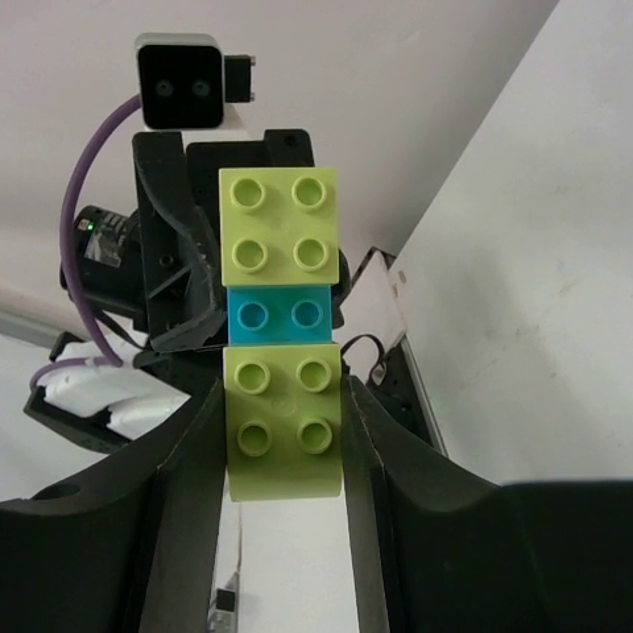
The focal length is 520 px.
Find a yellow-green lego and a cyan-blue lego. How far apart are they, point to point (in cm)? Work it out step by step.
Yellow-green lego: at (277, 210), depth: about 14.4 cm
Cyan-blue lego: at (268, 315), depth: about 14.4 cm
Offset in the image plane: about 2.9 cm
Depth offset = 14.4 - 14.4 = 0.0 cm
Total distance = sqrt(offset in the image plane^2 + depth offset^2) = sqrt(2.9^2 + 0.0^2) = 2.9 cm
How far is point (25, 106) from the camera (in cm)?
59.1
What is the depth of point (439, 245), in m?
0.570
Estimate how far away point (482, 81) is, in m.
0.622
